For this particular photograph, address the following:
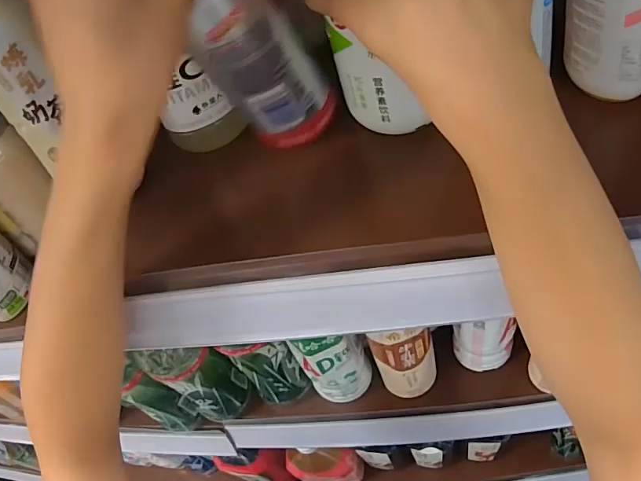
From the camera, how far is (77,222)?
187 millimetres

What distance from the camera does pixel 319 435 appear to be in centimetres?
56.4

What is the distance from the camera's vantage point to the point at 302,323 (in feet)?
0.889

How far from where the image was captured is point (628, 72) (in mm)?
252

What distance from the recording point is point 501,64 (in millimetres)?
148

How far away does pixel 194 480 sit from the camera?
33.46 inches

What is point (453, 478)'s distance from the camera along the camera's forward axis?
74.7 centimetres

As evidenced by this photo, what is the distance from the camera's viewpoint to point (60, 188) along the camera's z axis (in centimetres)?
18.7
